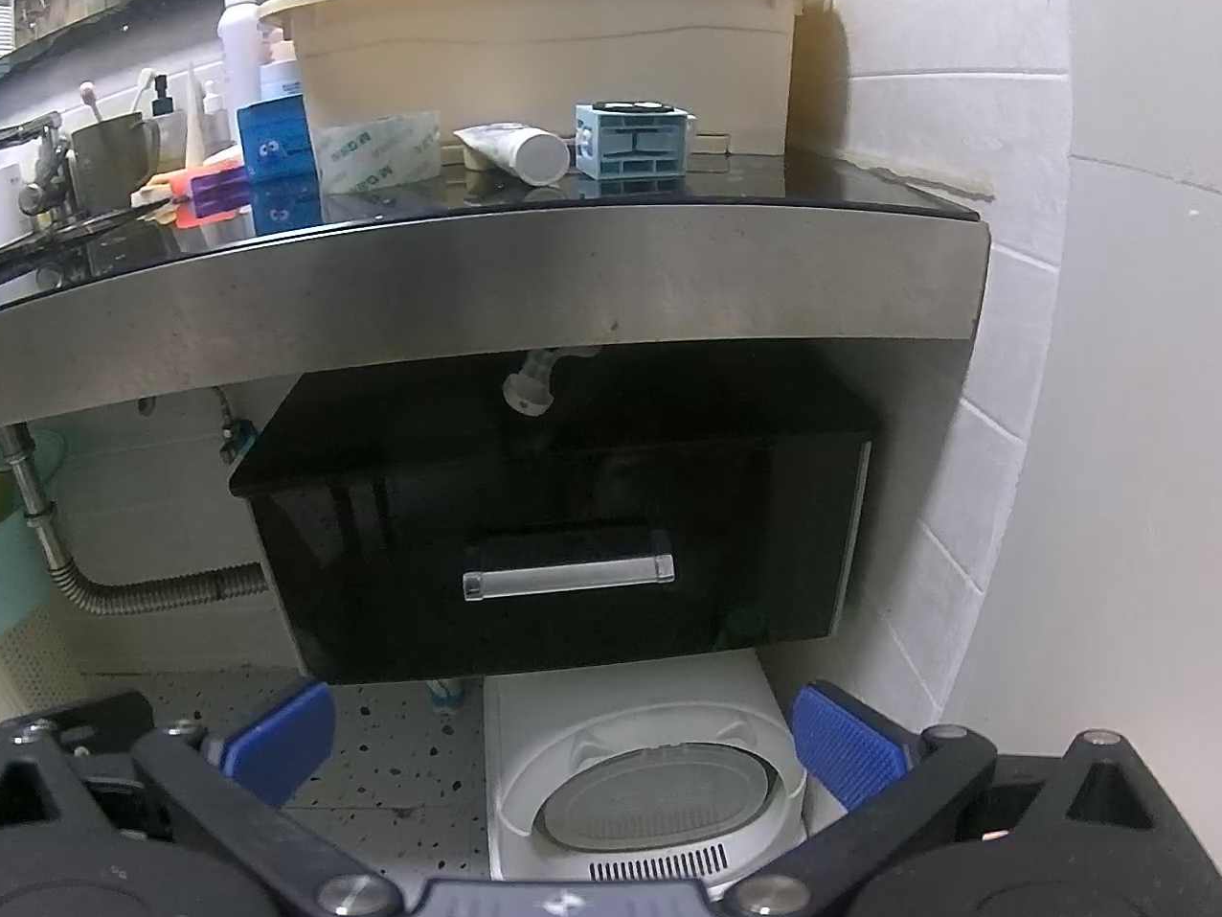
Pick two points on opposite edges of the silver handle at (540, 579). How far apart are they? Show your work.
Physical span: about 15.3 cm
Endpoints: (463, 586), (673, 568)
Span in pixels = sqrt((673 - 463)^2 + (586 - 568)^2) = 211 px
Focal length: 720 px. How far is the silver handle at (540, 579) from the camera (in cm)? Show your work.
Distance = focal length * physical span / span in pixels = 720 * 15.3 / 211 = 52.2 cm
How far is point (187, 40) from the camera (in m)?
0.639
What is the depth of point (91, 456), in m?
0.911
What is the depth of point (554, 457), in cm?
50.7
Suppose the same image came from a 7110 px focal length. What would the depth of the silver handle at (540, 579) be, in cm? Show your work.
Distance = focal length * physical span / span in pixels = 7110 * 15.3 / 211 = 515.6 cm
